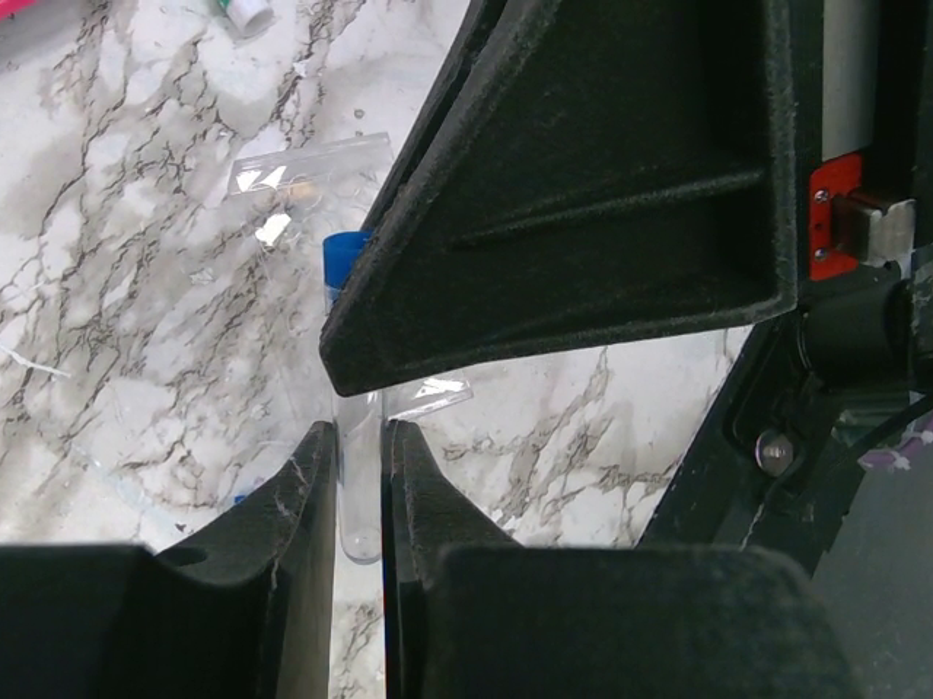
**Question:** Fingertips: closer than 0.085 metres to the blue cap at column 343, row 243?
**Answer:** Yes.

